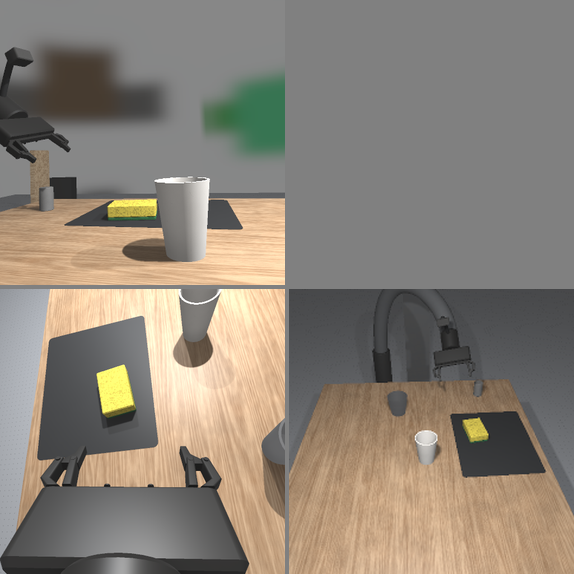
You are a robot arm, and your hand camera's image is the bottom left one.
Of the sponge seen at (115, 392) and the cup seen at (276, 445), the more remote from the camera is the sponge.
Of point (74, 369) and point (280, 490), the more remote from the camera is point (74, 369).
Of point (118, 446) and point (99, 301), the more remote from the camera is point (99, 301).
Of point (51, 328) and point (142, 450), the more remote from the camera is point (51, 328).
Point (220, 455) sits 30cm from the camera.
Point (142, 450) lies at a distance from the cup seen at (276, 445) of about 21cm.
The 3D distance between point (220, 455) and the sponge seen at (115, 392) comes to 23cm.
